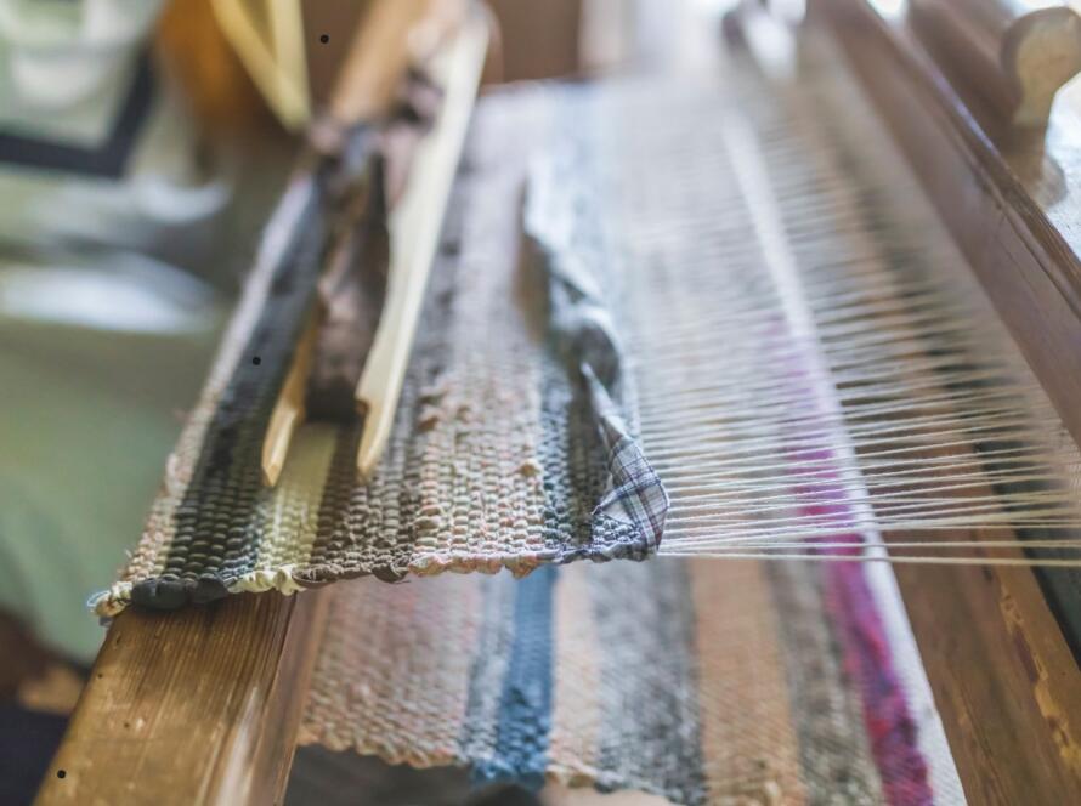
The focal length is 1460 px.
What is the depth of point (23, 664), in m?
0.912
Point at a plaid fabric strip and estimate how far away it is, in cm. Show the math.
Pixel: (590, 329)
Edge pixels: (550, 158), (649, 551)
Apparent size = sqrt((649 - 550)**2 + (551 - 158)**2) = 405 px
Real size ~ 23.4 cm
Depth = focal length * real size / apparent size = 1460 * 23.4 / 405 = 84.4 cm
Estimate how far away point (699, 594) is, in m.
0.890
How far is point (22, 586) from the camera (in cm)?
84.2
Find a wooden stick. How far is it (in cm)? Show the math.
Pixel: (418, 239)
Edge pixels: (360, 472), (476, 13)
Apparent size = sqrt((476 - 360)**2 + (472 - 13)**2) = 473 px
Real size ~ 28.7 cm
Depth = focal length * real size / apparent size = 1460 * 28.7 / 473 = 88.6 cm
